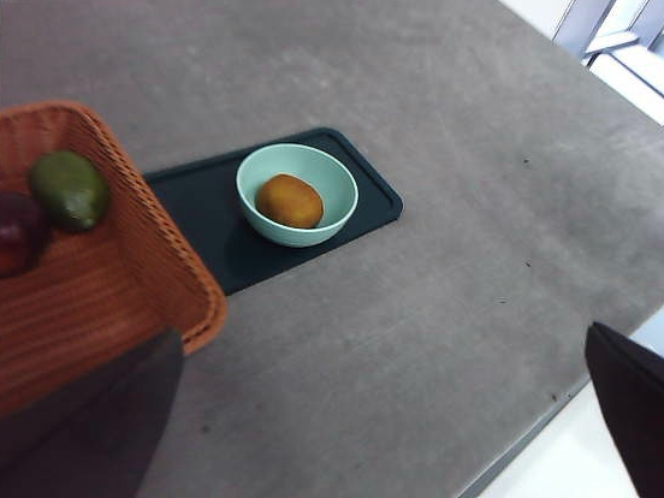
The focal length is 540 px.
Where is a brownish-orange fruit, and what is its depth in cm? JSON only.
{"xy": [290, 201], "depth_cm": 53.9}
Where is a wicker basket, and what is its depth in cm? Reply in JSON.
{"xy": [65, 306], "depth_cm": 44.2}
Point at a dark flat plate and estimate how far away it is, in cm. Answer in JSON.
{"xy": [203, 211], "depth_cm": 55.8}
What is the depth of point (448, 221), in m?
0.655
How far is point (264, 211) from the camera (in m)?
0.547
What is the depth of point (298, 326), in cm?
50.3
